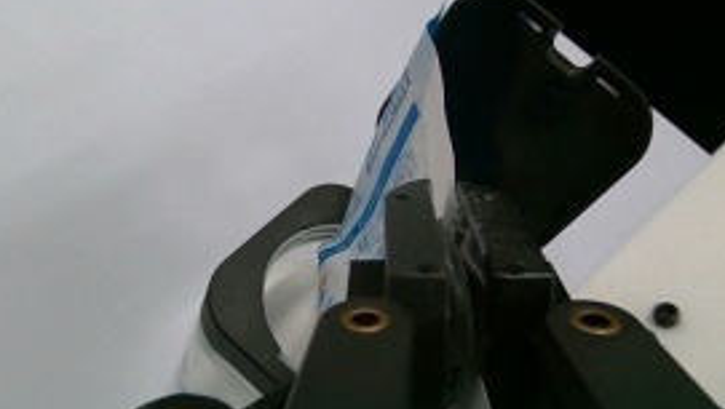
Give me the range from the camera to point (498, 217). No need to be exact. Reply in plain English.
Its depth is about 4 inches.
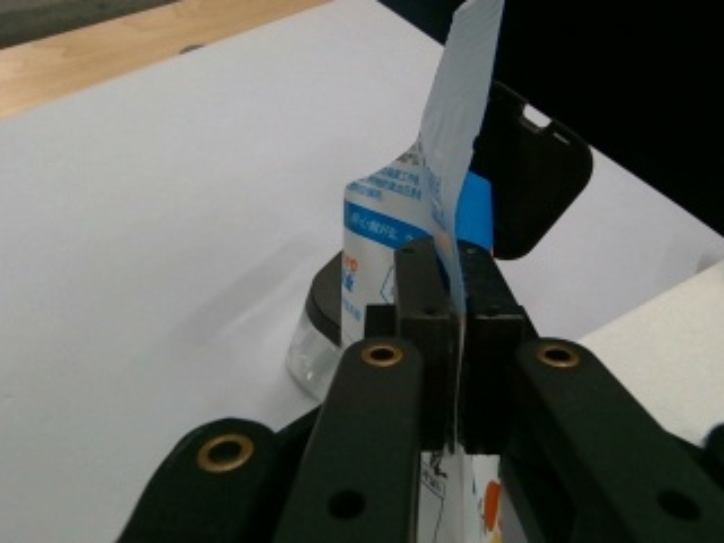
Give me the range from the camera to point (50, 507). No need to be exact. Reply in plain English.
Its depth is about 9 inches.
